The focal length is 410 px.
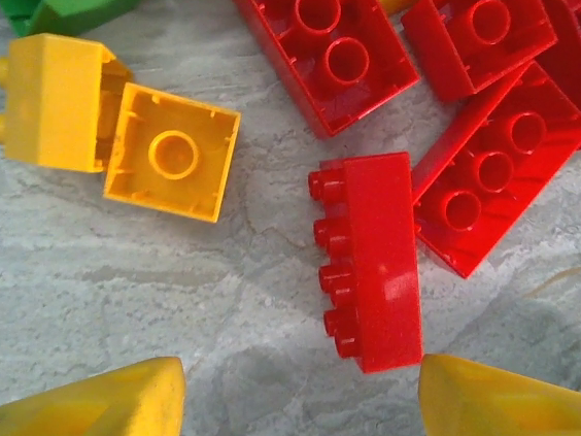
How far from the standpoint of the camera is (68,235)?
132mm

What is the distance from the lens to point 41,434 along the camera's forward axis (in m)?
0.061

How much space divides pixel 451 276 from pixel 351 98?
0.254 ft

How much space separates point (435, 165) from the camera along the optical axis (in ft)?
0.422

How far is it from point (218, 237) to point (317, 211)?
0.116 ft

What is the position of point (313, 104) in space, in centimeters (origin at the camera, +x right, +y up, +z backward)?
(0.7, 3.2, -11.5)

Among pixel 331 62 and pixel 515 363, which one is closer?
pixel 331 62

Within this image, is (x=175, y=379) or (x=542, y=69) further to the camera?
(x=542, y=69)

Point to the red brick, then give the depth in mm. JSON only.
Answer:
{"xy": [369, 262], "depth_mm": 114}

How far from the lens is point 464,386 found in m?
0.071

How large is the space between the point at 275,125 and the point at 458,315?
3.94 inches

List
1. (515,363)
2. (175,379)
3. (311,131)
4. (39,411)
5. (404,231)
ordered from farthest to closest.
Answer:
(515,363) → (311,131) → (404,231) → (175,379) → (39,411)

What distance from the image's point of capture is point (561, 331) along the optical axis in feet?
0.530

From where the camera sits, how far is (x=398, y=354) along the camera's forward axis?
4.67 inches

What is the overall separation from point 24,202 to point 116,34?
2.39 inches

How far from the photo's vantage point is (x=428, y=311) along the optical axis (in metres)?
0.152

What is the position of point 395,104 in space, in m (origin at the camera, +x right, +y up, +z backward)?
(0.036, 0.039, -0.141)

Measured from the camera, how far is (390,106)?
141 millimetres
